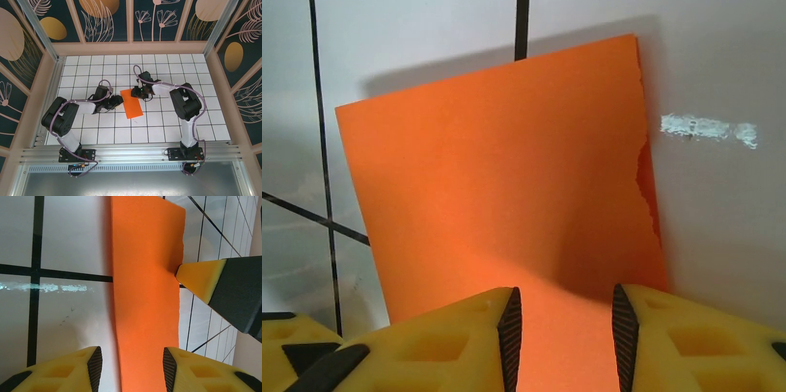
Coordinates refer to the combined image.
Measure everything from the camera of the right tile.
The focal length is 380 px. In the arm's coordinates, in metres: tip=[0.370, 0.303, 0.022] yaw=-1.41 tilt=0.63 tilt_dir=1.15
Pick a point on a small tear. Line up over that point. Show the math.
Small tear: pixel (643, 175)
Spot straight below the gripper: (576, 297)
Error right in the picture ~ 0.017 m
Error up in the picture ~ 0.033 m
Picture right, in the arm's axes = (cos(yaw), sin(yaw)) = (cos(-1.41), sin(-1.41)) = (0.160, -0.987)
Picture up, in the arm's axes = (-sin(yaw), cos(yaw)) = (0.987, 0.160)
Move = error right * picture right + error up * picture up = 0.017 * (0.160, -0.987) + 0.033 * (0.987, 0.160) = (0.035, -0.011) m
Goal = tip + move = (0.370, 0.303) + (0.035, -0.011) = (0.405, 0.292) m
Distance to move = sqrt(0.035**2 + (-0.011)**2) = 0.037 m
Lined up to begin with (within 0.02 m)? 0.037 >= 0.02, so no
